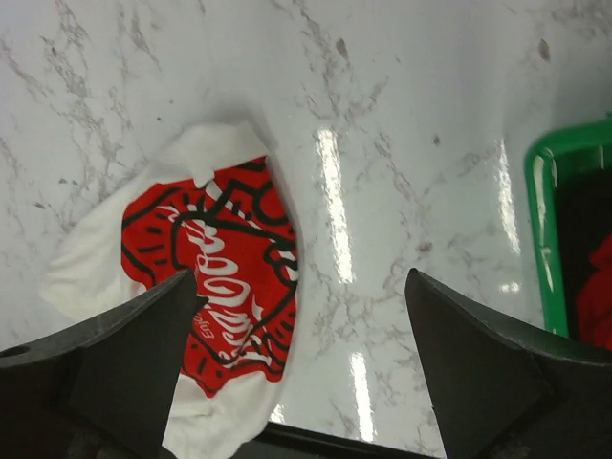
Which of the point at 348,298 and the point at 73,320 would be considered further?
the point at 73,320

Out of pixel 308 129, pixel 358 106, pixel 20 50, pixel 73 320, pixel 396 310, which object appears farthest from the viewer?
pixel 73 320

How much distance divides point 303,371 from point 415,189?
0.747 ft

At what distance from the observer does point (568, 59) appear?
22.4 cm

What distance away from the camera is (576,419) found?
5.9 cm

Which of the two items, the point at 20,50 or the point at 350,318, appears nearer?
the point at 350,318

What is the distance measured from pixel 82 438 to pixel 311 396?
0.360m

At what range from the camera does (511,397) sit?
0.075m

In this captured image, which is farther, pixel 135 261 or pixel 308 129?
pixel 135 261

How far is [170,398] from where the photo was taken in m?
0.123

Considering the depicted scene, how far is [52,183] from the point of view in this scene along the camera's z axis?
1.444 ft

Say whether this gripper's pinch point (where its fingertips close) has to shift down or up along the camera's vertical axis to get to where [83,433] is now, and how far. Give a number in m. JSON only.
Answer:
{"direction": "down", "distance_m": 0.021}

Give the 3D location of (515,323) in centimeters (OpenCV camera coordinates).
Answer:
(5.3, 2.3, 9.2)

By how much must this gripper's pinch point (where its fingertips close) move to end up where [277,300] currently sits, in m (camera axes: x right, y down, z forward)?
(-0.023, 0.045, 0.203)

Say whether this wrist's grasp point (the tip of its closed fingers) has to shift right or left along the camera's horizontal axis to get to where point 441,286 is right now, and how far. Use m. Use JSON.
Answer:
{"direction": "right", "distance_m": 0.047}

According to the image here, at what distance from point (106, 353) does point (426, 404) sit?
0.341 meters

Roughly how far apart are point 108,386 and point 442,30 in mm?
267

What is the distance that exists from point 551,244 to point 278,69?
0.736ft

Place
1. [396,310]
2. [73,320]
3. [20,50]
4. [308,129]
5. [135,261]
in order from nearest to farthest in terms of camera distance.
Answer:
[308,129] → [396,310] → [135,261] → [20,50] → [73,320]

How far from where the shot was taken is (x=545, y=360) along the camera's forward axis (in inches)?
2.54

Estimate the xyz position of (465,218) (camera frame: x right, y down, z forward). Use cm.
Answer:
(12.0, -0.9, 27.8)

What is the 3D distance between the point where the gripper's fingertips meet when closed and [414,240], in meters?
0.176

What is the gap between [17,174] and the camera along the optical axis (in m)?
0.460

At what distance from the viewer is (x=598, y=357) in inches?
2.64

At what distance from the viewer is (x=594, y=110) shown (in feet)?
0.746

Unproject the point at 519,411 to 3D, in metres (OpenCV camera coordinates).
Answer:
(0.042, 0.035, 0.072)

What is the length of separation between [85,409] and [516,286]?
291 millimetres
